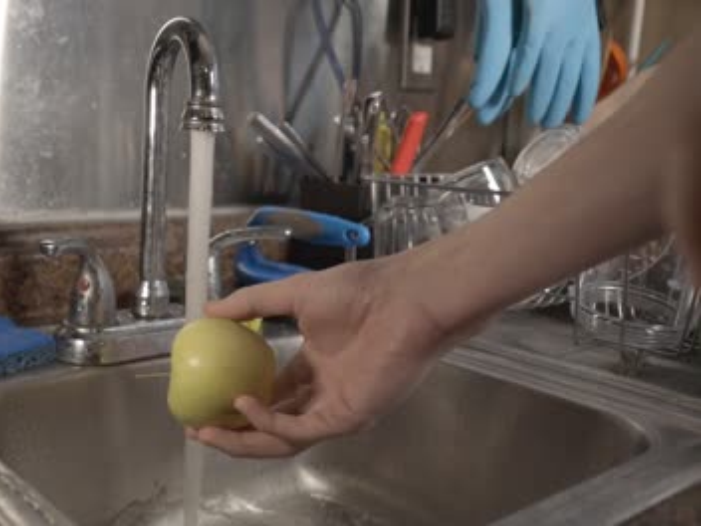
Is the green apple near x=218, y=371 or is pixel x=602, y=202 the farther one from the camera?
the green apple near x=218, y=371
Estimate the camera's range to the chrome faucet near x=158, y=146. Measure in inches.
about 34.6 in
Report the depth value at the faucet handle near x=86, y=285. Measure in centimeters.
about 87.4 cm
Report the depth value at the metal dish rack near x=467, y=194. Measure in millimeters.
about 1057 mm
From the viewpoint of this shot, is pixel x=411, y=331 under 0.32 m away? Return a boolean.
false
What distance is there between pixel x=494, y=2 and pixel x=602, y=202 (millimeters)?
about 602 mm
